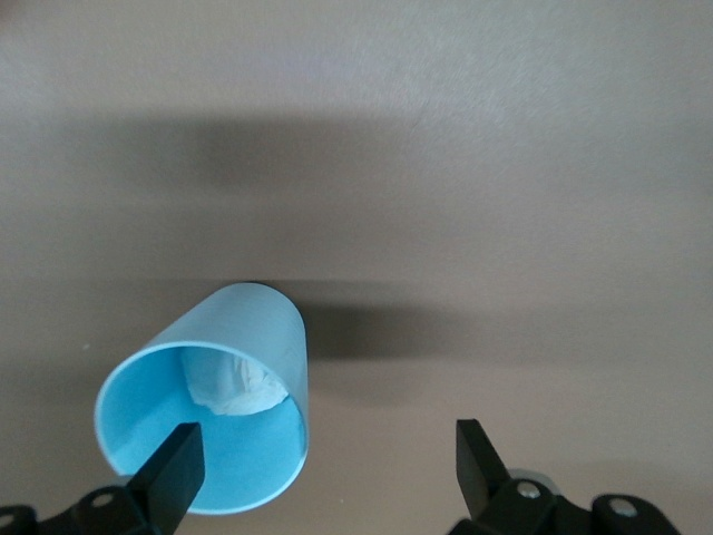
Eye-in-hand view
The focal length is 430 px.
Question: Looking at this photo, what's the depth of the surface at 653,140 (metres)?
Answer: 0.199 m

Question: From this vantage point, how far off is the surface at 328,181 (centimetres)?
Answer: 20.6 cm

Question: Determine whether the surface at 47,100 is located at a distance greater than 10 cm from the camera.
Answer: Yes

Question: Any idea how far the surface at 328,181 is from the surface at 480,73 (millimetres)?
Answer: 84 mm

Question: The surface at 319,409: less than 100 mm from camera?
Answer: No

